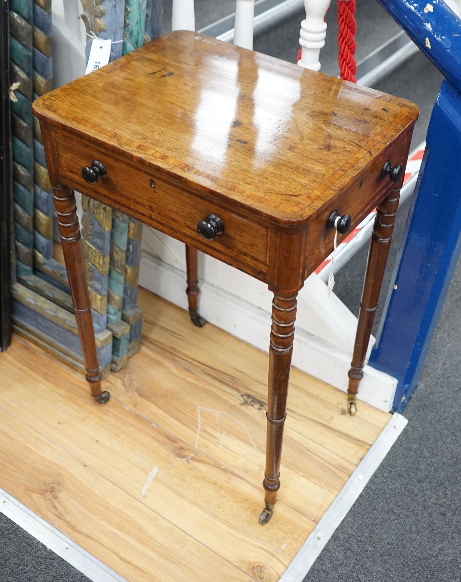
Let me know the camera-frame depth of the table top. 164 cm
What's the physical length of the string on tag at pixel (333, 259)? 14 cm
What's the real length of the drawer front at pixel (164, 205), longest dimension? 40 cm
